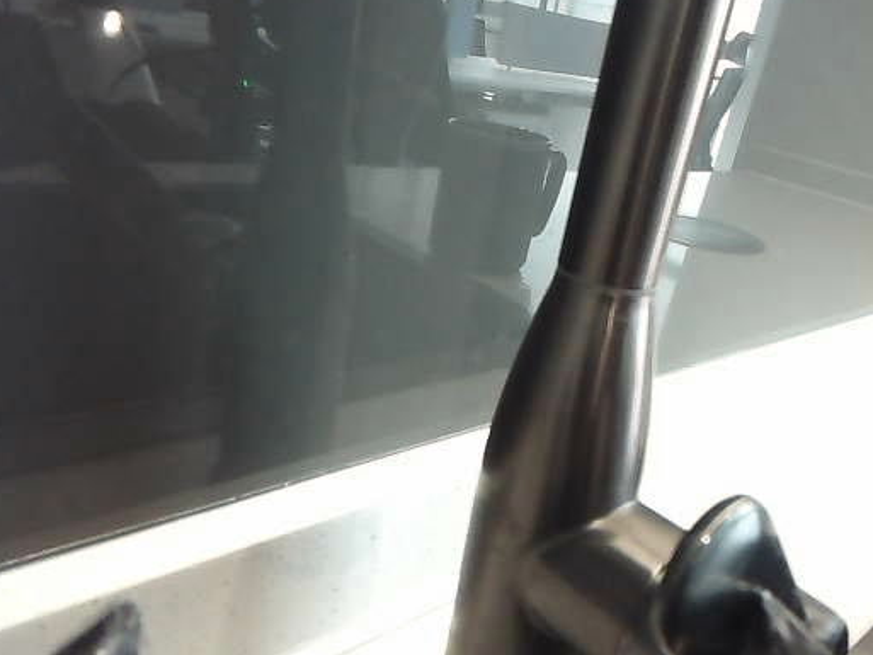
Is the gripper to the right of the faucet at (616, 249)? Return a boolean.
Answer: false
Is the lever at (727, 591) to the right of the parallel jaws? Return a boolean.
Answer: true
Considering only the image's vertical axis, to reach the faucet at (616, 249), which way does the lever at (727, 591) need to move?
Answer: up
